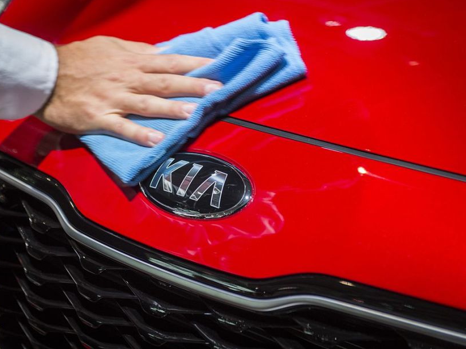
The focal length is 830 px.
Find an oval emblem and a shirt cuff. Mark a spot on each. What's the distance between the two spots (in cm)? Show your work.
Oval emblem: pixel (198, 187), depth ≈ 87.8 cm
Shirt cuff: pixel (12, 74), depth ≈ 100.5 cm
Gap across the image ≈ 26.3 cm
Depth gap = 100.5 - 87.8 = 12.7 cm
Total distance = √(gap across the image² + depth gap²) = √(26.3² + 12.7²) = 29.2 cm
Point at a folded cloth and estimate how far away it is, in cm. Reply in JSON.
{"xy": [233, 66], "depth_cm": 93.1}
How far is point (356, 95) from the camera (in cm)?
90.7
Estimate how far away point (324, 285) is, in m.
0.80
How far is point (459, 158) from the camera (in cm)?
84.6
